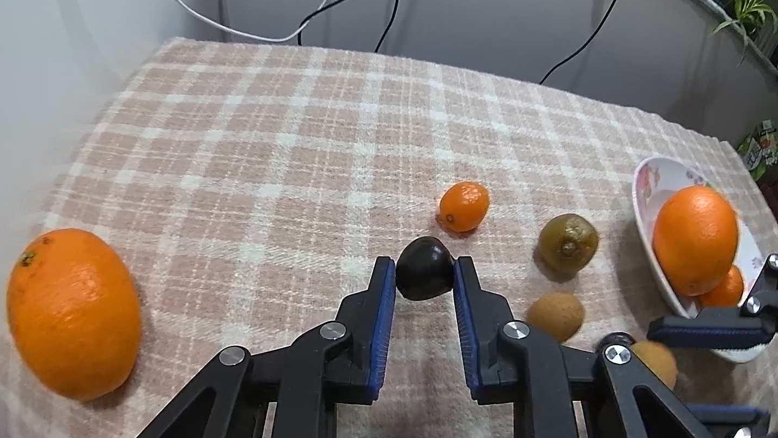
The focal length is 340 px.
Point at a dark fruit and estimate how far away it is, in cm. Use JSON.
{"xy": [424, 275], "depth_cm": 11.8}
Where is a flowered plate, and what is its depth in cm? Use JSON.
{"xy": [646, 190], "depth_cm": 20.6}
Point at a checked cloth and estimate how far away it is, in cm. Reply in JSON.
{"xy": [267, 157], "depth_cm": 17.6}
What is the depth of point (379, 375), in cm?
7.1
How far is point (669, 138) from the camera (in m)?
0.331
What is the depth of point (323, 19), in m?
0.393
